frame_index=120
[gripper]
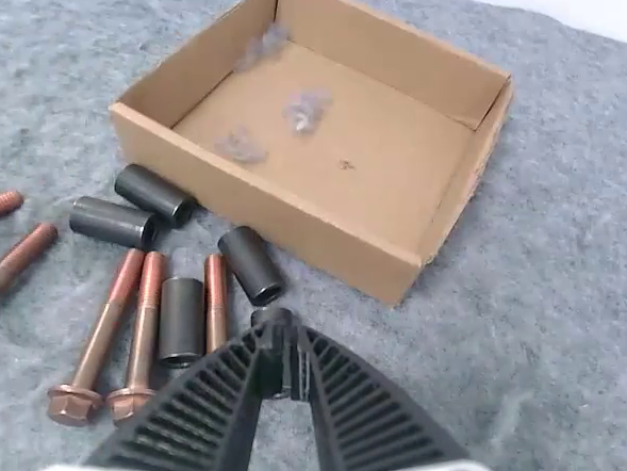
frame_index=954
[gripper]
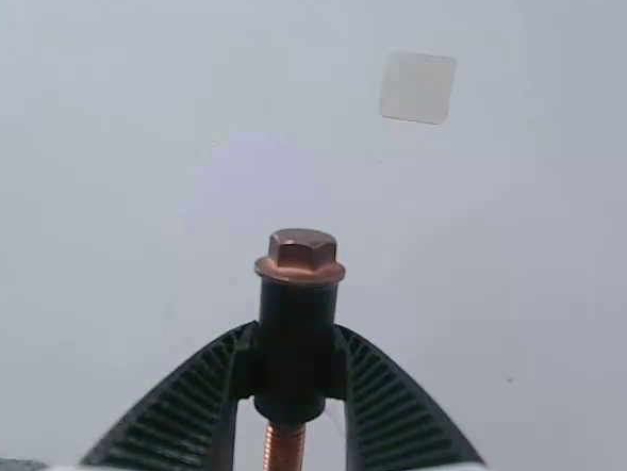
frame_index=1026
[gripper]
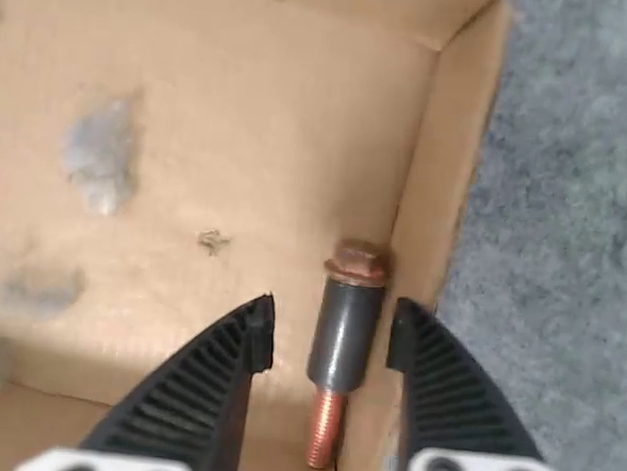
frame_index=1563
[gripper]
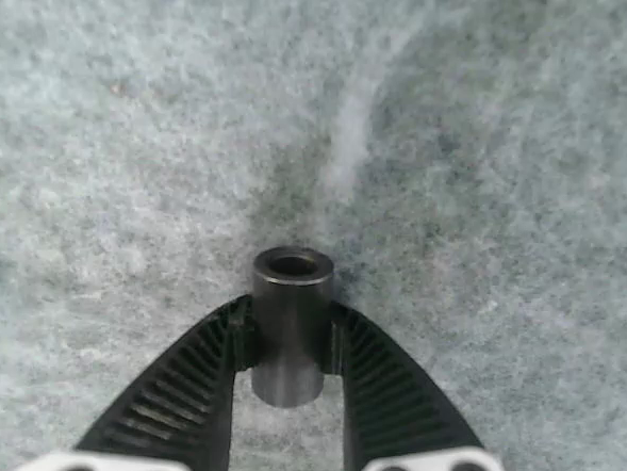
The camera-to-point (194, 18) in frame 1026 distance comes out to 0.154 metres.
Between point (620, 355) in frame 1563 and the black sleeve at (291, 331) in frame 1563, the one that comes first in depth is the black sleeve at (291, 331) in frame 1563.
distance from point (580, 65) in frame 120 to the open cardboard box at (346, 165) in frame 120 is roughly 0.224 metres
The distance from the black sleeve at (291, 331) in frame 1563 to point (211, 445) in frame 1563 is 0.032 metres.
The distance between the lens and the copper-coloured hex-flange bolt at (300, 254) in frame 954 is 0.112 metres.
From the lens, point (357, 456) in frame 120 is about 0.082 metres away.
